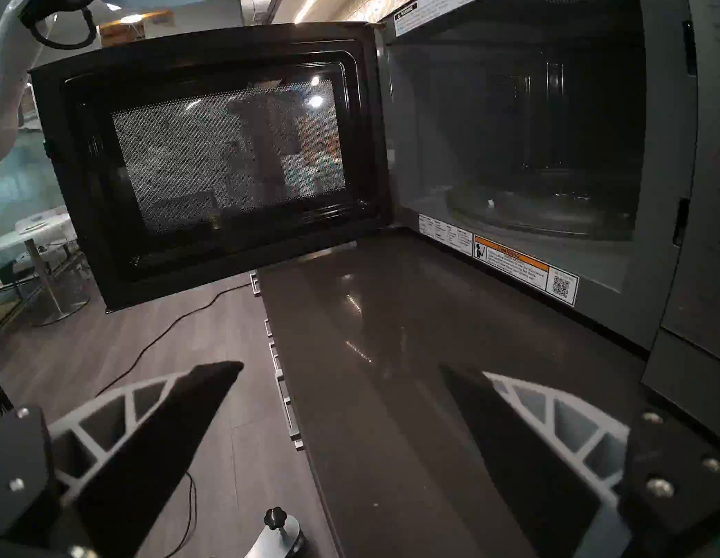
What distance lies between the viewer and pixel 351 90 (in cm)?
44.1

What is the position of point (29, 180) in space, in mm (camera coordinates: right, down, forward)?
(-3705, -1112, 2995)

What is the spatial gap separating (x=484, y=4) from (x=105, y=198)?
0.440 m

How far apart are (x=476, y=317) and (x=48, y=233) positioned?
127.80 inches

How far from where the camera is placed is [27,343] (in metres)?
1.996

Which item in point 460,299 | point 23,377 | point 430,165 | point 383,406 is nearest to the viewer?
point 383,406

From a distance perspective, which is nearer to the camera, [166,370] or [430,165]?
[430,165]

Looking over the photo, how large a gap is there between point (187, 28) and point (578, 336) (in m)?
5.180

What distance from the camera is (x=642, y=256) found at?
0.209m

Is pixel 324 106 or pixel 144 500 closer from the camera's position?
pixel 144 500

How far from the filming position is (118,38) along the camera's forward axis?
3407 mm

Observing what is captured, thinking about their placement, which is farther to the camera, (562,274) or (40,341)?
(40,341)

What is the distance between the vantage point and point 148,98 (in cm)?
33.4

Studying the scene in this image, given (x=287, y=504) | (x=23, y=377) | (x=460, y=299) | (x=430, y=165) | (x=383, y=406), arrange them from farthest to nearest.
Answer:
(x=23, y=377), (x=287, y=504), (x=430, y=165), (x=460, y=299), (x=383, y=406)

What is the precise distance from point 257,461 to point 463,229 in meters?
1.126

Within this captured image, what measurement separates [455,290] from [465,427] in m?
0.175

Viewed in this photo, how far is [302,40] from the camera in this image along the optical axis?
0.386 m

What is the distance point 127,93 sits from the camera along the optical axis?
321mm

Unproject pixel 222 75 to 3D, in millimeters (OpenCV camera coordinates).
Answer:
(-160, -242, 364)

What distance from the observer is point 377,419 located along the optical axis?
216 millimetres

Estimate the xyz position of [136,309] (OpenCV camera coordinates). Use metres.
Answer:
(-1.675, 0.228, 2.324)

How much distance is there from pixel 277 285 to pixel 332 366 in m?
0.182

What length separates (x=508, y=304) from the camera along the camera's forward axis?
319mm
